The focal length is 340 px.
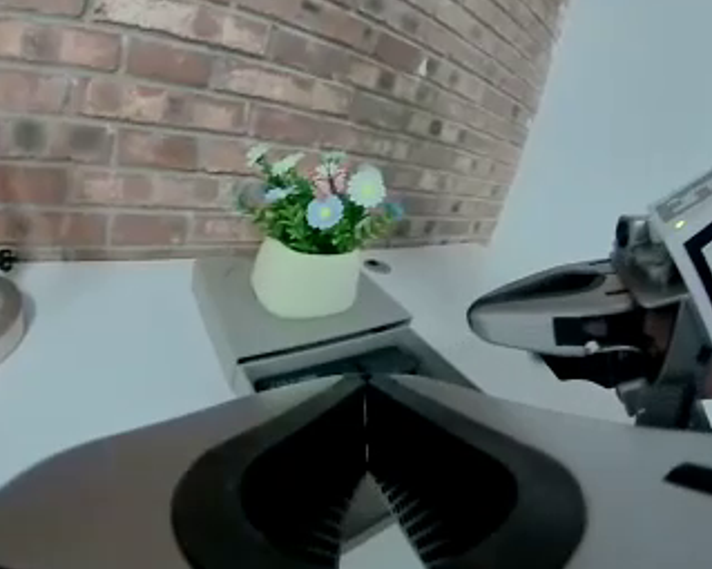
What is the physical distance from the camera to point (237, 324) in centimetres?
34.5

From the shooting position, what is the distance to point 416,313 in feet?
1.844

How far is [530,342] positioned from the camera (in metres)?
0.190

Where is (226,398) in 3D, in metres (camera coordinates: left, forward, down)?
(0.126, 0.324, 0.115)

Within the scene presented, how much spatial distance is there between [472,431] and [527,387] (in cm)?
45.5

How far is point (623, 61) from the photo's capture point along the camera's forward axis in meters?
0.641

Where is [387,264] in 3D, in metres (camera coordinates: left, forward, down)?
(-0.065, 0.699, -0.041)

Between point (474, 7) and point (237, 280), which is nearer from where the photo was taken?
point (237, 280)

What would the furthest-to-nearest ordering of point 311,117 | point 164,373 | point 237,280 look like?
point 311,117
point 237,280
point 164,373

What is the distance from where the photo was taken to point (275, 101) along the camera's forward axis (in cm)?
44.6

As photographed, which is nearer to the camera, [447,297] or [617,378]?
[617,378]

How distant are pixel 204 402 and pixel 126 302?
181mm

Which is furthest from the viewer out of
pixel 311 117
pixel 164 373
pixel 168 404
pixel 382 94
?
pixel 382 94

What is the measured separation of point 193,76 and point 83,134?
0.160 m

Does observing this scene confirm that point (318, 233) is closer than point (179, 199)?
Yes

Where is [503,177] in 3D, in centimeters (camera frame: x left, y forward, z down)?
(-44.7, 92.8, -31.2)

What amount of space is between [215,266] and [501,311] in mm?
354

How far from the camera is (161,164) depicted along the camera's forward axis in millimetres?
406

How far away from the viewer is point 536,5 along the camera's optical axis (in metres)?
0.629

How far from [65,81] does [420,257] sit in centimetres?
73.1

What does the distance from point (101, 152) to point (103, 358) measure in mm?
255

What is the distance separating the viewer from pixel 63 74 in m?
0.273

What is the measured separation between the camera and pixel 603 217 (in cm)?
79.4
